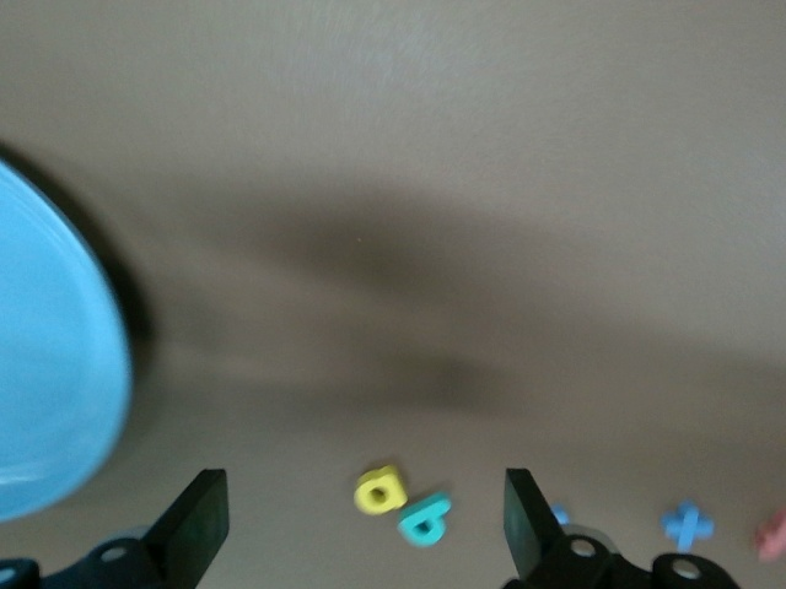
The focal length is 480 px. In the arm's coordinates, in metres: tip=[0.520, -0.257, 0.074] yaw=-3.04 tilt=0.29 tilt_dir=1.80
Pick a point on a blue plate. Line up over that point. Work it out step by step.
Blue plate: at (64, 340)
Spot straight below the gripper: (369, 361)
Offset right in the picture ≈ -0.144 m
Offset up in the picture ≈ 0.022 m
Picture right, in the arm's axes = (cos(yaw), sin(yaw)) = (cos(-3.04), sin(-3.04)) = (-0.995, -0.101)
Picture up, in the arm's axes = (-sin(yaw), cos(yaw)) = (0.101, -0.995)
Move = offset right × picture right + offset up × picture up = -0.144 × (-0.995, -0.101) + 0.022 × (0.101, -0.995) = (0.146, -0.007) m
Goal = tip + move = (0.520, -0.257) + (0.146, -0.007) = (0.666, -0.264) m
Length of the move = √(0.146² + (-0.007)²) = 0.146 m
Lined up before the move (within 0.02 m)? 0.146 ≥ 0.02, so no
